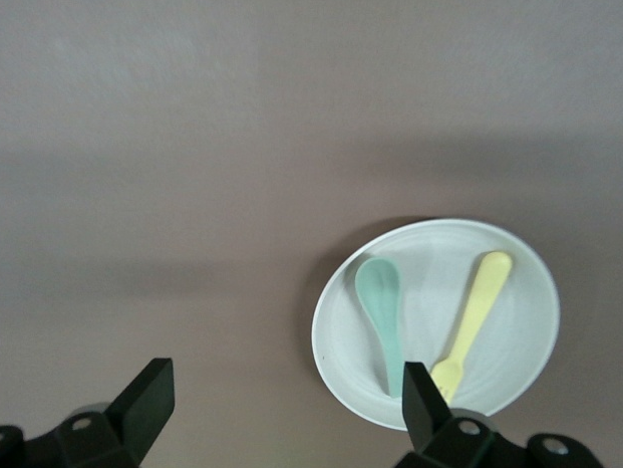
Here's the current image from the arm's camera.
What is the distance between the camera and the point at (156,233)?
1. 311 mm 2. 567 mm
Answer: 1
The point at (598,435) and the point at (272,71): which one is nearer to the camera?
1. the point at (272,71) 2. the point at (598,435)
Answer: 1
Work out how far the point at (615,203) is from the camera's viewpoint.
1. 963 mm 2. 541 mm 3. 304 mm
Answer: 3
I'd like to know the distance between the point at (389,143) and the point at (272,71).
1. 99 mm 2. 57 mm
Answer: 1
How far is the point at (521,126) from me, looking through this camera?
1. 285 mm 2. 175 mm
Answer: 1
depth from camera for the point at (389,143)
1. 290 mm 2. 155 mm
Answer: 1
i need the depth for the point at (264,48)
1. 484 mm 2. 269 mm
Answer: 2
